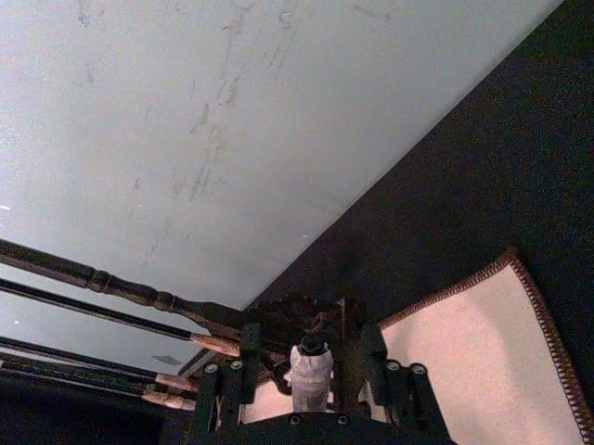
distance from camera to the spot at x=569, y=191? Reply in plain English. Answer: The range from the camera to the spot at x=569, y=191 is 0.191 meters.
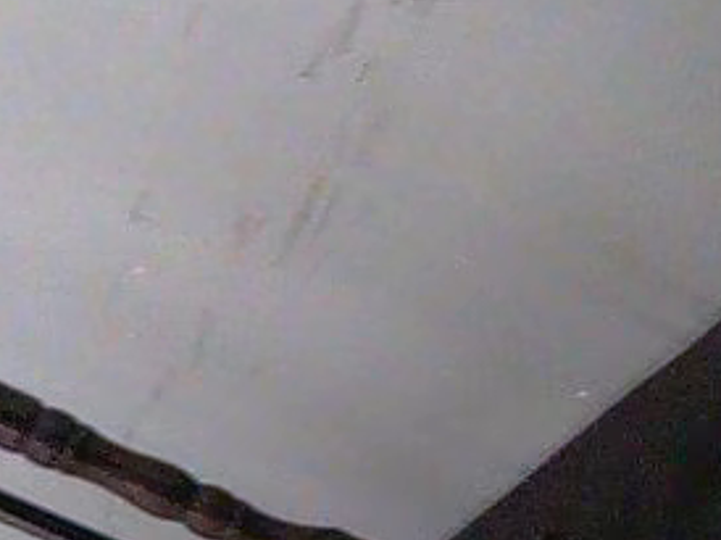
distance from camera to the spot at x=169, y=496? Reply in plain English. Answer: The range from the camera to the spot at x=169, y=496 is 0.242 meters.
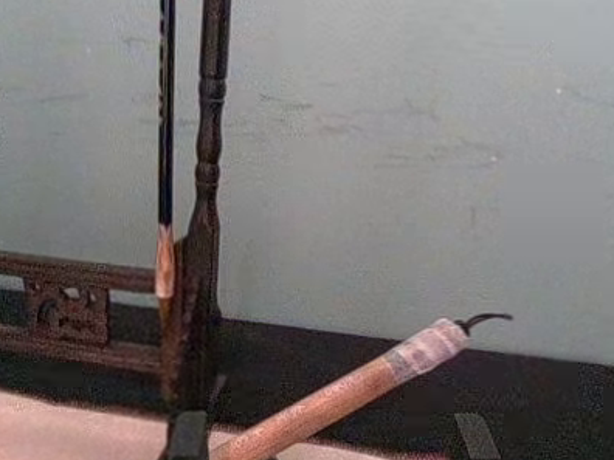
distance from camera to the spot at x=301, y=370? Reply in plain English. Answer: The range from the camera to the spot at x=301, y=370 is 0.438 meters.
